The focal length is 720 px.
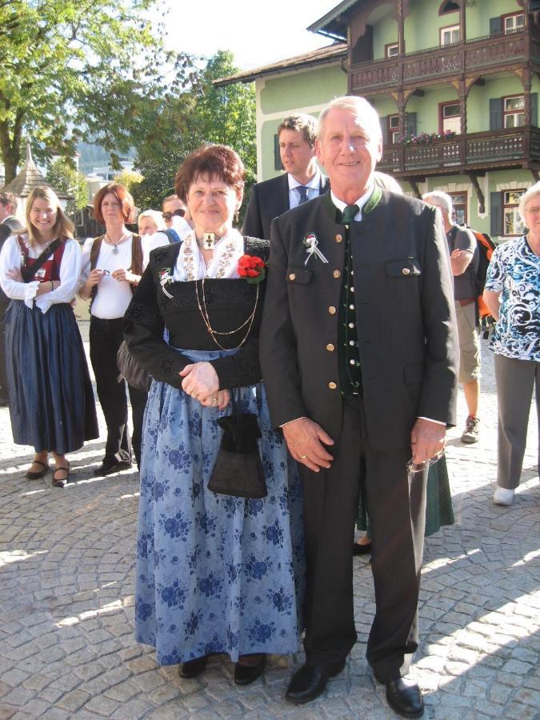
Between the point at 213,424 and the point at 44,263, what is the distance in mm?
3213

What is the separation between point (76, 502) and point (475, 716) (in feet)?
11.2

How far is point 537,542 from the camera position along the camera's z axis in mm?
4398

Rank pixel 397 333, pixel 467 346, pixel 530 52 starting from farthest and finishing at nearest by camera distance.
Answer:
1. pixel 530 52
2. pixel 467 346
3. pixel 397 333

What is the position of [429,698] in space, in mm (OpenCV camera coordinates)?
(639, 1359, 2877)

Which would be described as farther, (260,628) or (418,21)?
(418,21)

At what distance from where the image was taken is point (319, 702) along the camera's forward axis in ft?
9.45

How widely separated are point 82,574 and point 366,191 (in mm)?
2758

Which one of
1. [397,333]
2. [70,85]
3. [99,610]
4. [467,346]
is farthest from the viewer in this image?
[70,85]

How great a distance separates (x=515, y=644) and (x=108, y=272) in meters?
4.00

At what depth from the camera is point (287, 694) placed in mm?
2900

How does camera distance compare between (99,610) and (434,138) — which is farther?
(434,138)

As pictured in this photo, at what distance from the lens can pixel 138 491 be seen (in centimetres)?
545

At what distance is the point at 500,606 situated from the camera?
362 cm

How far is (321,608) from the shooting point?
297cm

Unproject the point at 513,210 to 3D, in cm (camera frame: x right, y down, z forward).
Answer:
(811, -500, 2392)

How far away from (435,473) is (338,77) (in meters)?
27.2

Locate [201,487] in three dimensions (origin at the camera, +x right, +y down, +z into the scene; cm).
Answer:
(-29, 54, 303)

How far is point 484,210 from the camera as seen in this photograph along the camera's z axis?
24.5m

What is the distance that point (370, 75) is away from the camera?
85.4 ft

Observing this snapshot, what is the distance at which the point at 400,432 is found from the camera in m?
2.71

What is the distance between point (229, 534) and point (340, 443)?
0.64m
